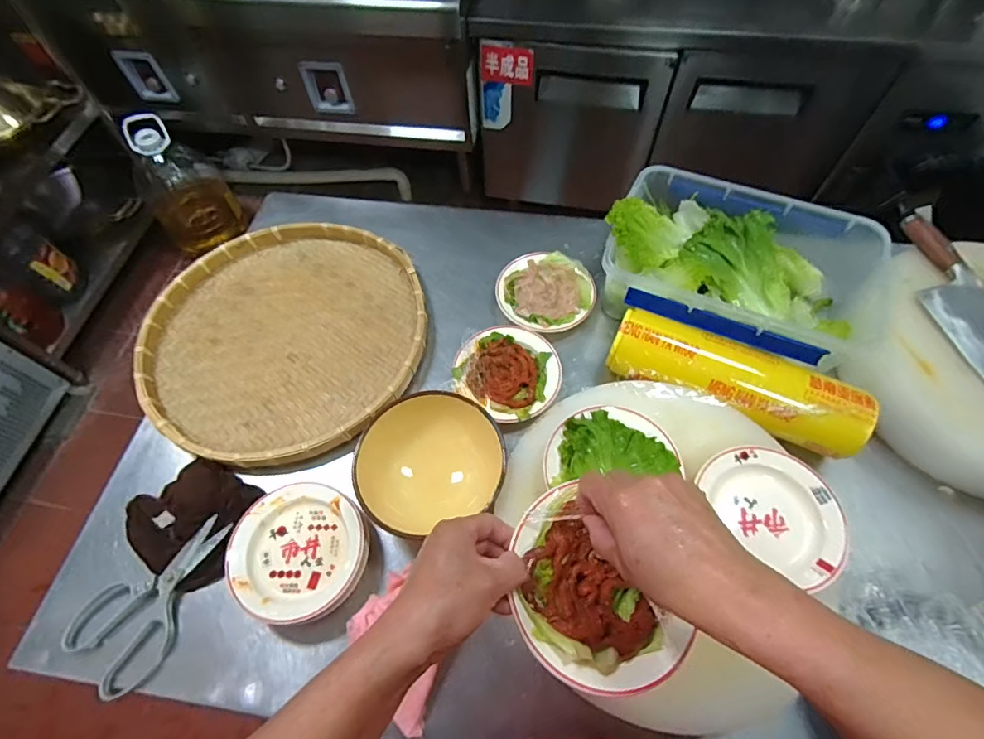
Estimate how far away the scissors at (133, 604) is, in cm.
58.0
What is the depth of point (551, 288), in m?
0.765
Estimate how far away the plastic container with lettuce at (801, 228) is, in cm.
75.6
